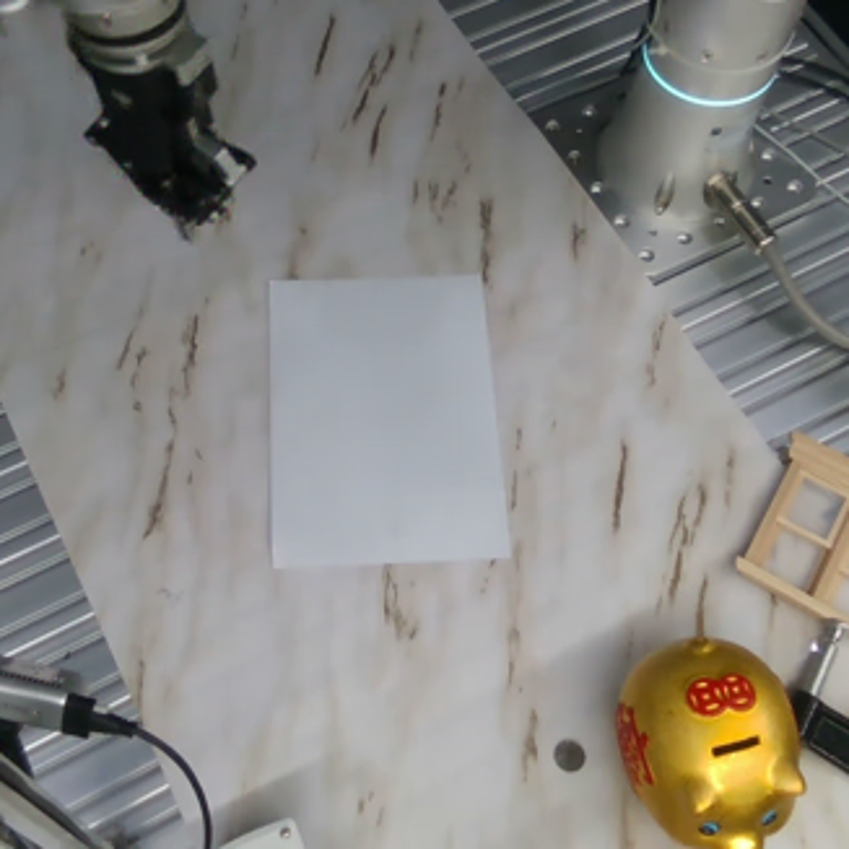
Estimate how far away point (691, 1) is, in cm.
99.9
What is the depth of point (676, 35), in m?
1.036
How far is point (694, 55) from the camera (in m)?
1.037
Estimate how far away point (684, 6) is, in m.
1.010
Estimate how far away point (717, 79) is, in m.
1.049
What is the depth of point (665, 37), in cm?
105.1
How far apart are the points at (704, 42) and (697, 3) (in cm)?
3.7
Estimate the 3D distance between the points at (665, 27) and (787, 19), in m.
0.102
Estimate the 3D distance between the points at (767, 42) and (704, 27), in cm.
5.7
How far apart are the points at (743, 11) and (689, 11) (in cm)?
4.9
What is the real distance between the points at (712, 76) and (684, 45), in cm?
3.9
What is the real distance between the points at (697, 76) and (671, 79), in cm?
2.8
